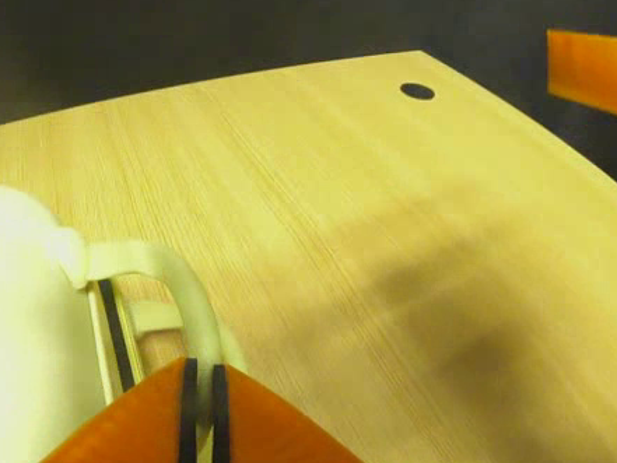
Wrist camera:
How far from the camera would you say the spot at pixel (x=480, y=231) is?
[a] 50 cm
[b] 28 cm
[c] 89 cm
[d] 158 cm
a
Tell me the distance from the viewpoint to the spot at pixel (x=283, y=127).
[a] 32 cm
[b] 107 cm
[c] 196 cm
[d] 58 cm
d
Depth check: is the spot at pixel (x=454, y=235) in front of the spot at pixel (x=372, y=326) from the camera's point of view?
[a] No
[b] Yes
a
Of the two, the spot at pixel (x=238, y=284) and the spot at pixel (x=253, y=183), which is closest to the camera?
[a] the spot at pixel (x=253, y=183)
[b] the spot at pixel (x=238, y=284)
b
What distance is the spot at pixel (x=308, y=126) from the camera at?
[a] 31 cm
[b] 17 cm
[c] 59 cm
[d] 112 cm
c
What is the true 3D distance from the spot at pixel (x=454, y=235) to the spot at pixel (x=308, y=126)?
[a] 26 cm
[b] 54 cm
a
Distance from the spot at pixel (x=283, y=127) to the spot at pixel (x=372, y=326)?
[a] 33 cm
[b] 56 cm
a
Please give distance of the spot at pixel (x=480, y=231) from the spot at pixel (x=253, y=183).
[a] 27 cm
[b] 46 cm
[c] 80 cm
[d] 16 cm
a
